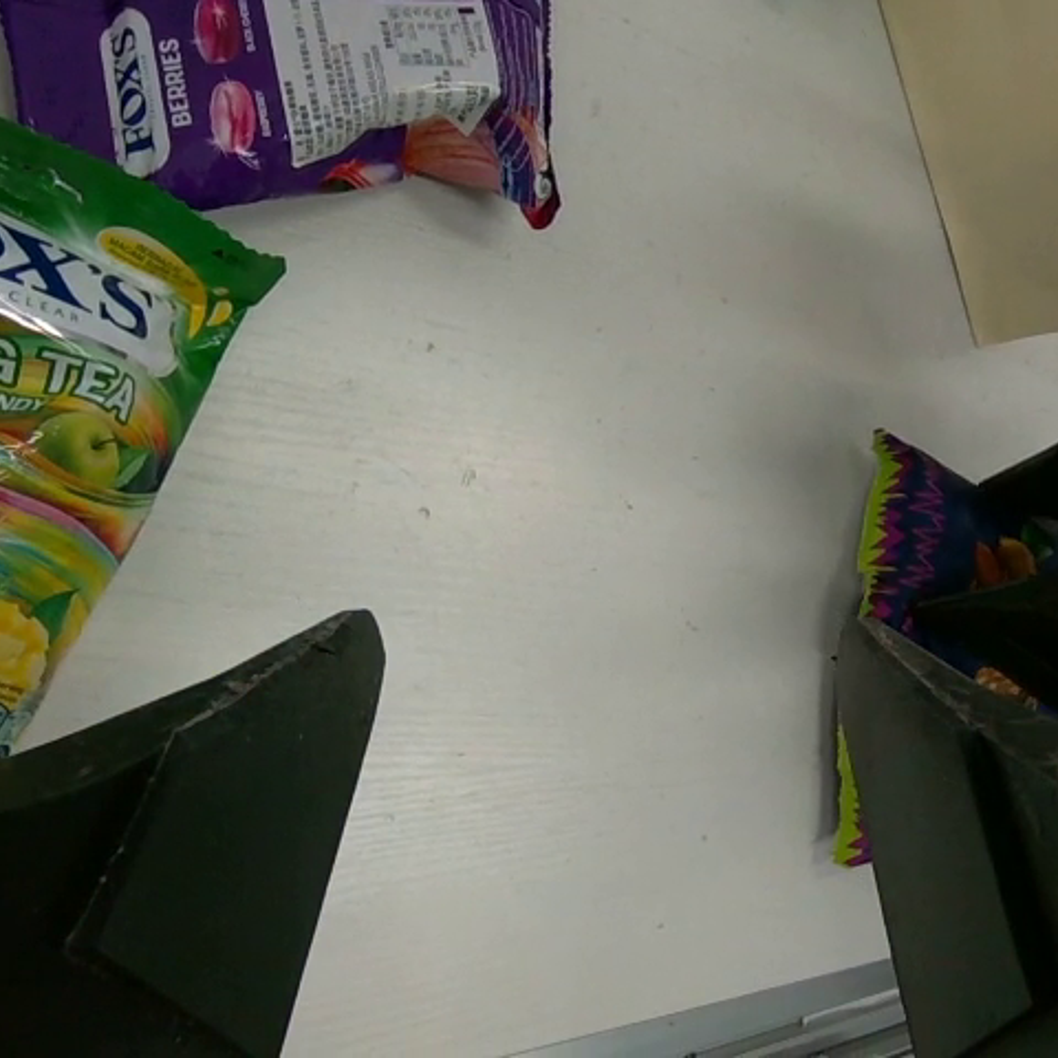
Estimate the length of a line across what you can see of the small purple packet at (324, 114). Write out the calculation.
Actual size ~ 14.1 cm
Edge pixels: (18, 114), (549, 114)
Size in the image = 549 - 18 = 531 px
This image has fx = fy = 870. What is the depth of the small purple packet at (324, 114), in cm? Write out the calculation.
Depth = focal length * actual size / size in the image = 870 * 14.1 / 531 = 23.1 cm
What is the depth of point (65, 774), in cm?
7.7
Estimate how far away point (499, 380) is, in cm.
30.5
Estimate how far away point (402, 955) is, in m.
0.285
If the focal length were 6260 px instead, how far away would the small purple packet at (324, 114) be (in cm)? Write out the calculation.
Depth = focal length * actual size / size in the image = 6260 * 14.1 / 531 = 166.2 cm
